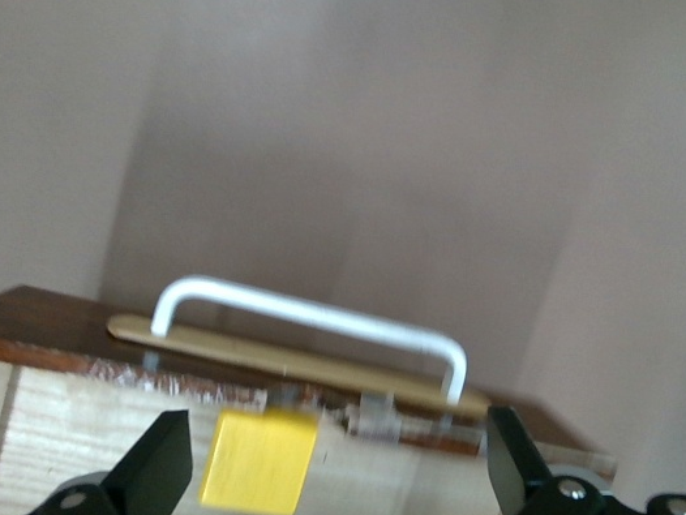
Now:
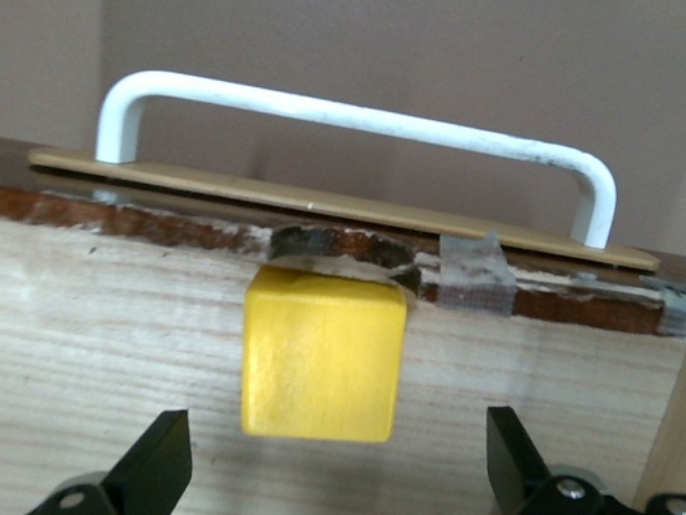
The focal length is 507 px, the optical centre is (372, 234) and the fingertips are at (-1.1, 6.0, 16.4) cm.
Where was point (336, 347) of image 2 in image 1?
[271, 451]
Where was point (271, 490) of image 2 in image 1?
out of view
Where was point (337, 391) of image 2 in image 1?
[265, 480]
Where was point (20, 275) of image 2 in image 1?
[62, 393]
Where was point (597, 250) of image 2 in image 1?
[453, 403]
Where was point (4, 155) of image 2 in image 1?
[96, 327]
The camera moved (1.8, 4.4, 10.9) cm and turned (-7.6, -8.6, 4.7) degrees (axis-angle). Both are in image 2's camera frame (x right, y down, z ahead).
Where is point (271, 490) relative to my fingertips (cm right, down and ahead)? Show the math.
In image 1: out of view, so can't triangulate
Depth by eye ≈ 22.2 cm
Right of the camera ≈ -4.4 cm
Down from the camera ≈ 11.4 cm
From the fingertips = (right, down, depth) - fingertips = (-4.4, 11.4, 22.2) - (-1.1, 6.0, 16.4) = (-3.3, 5.4, 5.8) cm
Is that point where the fingertips would close? no
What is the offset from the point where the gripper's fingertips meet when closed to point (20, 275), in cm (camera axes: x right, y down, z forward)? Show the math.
In image 1: (62, 393)
Lens distortion: small
With the camera's turn undone = (62, 393) rotated by (7.6, 8.6, -4.7) degrees = (176, 332)
Shift in x = 176 - 20 = 156 px
Pixels from centre = 176 - 372 = -196 px
Depth = (focal length · move right - pixels from centre · move ahead) / shift = (507 · 1.8 - (-196) · 10.9) / 156 = (912.6 - (-2136.4)) / 156 = 3049 / 156 = 19.5 cm
Right of the camera ≈ -13.7 cm
Down from the camera ≈ 1.6 cm
From the fingertips = (right, down, depth) - fingertips = (-13.7, 1.6, 19.5) - (-1.1, 6.0, 16.4) = (-12.6, -4.4, 3.1) cm
Is that point where the fingertips would close? no
